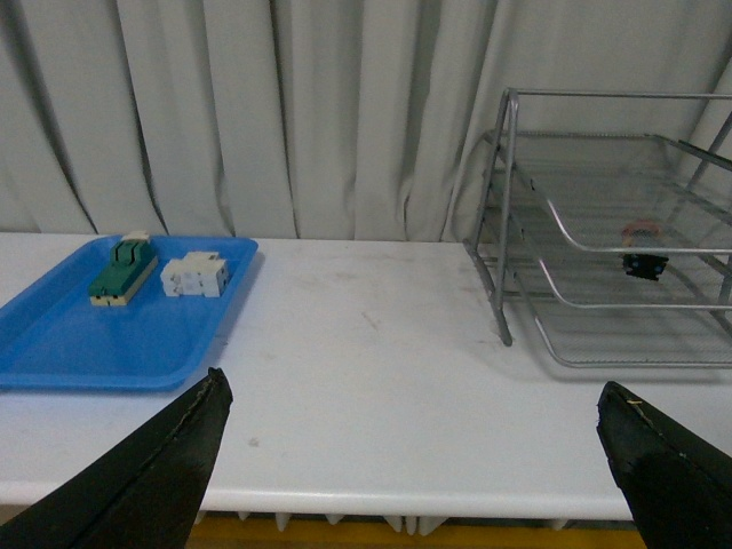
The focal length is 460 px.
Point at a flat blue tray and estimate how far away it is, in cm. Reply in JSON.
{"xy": [69, 332], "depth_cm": 54.4}
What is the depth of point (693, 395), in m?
0.471
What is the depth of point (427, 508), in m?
0.362
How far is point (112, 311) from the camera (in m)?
0.578
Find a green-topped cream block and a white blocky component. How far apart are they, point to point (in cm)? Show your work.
Green-topped cream block: at (121, 271), depth ≈ 59.8 cm
White blocky component: at (196, 276), depth ≈ 58.5 cm
Gap in the image plane ≈ 10.4 cm
Depth gap = 59.8 - 58.5 = 1.3 cm
Distance = √(gap in the image plane² + depth gap²) = √(10.4² + 1.3²) = 10.5 cm
